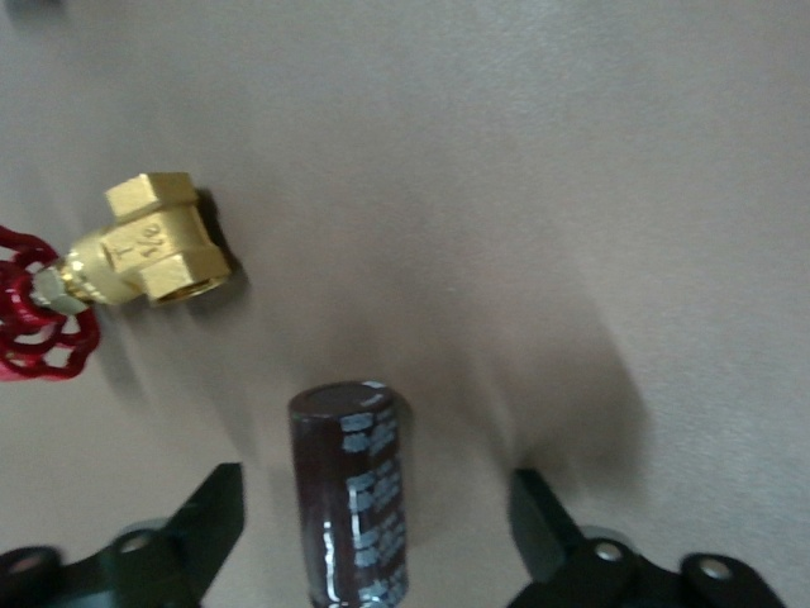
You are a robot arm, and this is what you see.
Q: Would a gripper entering from the left border of the photo reach the brass valve sooner than one entering from the right border?
A. yes
B. no
A: A.
Q: For a person standing opposite the camera and facing it, which side of the brass valve is the dark brown electrolytic capacitor on from their point of view, right or left?
A. right
B. left
A: B.
Q: Should a person facing the camera turn left to look at the red handwheel?
A. no
B. yes
A: A.
Q: Suppose the red handwheel is pushed on its right side, camera view. Does it slide toward the dark brown electrolytic capacitor?
A. yes
B. no
A: B.
